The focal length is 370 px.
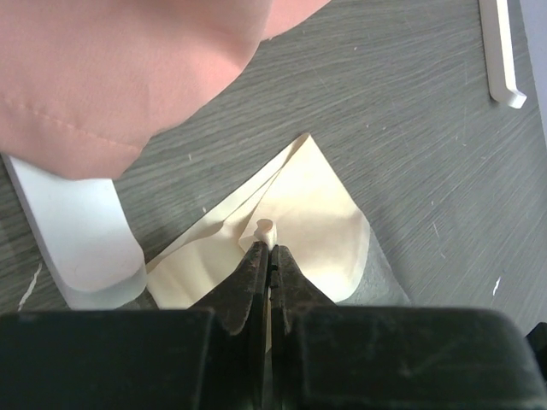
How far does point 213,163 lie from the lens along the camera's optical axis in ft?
0.629

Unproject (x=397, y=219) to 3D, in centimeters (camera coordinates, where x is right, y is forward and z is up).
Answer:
(10.0, 29.6, -1.2)

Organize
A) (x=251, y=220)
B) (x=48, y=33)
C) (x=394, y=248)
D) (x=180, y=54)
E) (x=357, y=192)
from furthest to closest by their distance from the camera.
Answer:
(x=394, y=248) > (x=357, y=192) > (x=251, y=220) > (x=180, y=54) > (x=48, y=33)

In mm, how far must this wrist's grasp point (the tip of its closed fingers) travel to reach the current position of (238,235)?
48

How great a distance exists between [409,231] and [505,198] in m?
0.221

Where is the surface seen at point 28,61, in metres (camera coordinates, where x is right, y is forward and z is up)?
(-0.071, 0.106, 0.042)

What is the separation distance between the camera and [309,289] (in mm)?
94

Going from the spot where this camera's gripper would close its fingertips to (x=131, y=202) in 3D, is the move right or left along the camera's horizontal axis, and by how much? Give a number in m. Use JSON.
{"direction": "left", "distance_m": 0.061}

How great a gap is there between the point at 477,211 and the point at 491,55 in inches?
7.35

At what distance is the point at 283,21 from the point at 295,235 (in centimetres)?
12.0

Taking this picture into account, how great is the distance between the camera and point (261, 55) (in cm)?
21.7

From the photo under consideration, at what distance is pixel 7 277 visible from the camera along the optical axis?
0.134 m

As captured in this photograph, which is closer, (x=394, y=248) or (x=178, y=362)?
(x=178, y=362)

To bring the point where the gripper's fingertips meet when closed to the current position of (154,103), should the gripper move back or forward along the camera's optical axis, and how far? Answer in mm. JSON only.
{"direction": "back", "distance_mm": 19}

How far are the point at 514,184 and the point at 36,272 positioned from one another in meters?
0.522

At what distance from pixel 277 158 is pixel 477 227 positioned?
278mm

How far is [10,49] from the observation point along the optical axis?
0.338ft

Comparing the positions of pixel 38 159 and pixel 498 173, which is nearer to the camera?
pixel 38 159

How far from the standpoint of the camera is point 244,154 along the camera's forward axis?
20.4cm

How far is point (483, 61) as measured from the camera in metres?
0.428

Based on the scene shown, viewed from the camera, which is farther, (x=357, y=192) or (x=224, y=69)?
(x=357, y=192)

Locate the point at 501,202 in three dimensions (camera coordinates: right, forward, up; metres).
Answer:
(0.272, 0.437, 0.003)

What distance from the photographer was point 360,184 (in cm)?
26.8

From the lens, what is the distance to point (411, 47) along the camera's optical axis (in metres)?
0.325

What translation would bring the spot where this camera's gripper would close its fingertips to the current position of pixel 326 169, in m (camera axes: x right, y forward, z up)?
(0.037, 0.093, 0.042)

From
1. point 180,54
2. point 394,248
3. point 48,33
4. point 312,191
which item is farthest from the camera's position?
point 394,248

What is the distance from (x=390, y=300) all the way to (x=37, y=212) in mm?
239
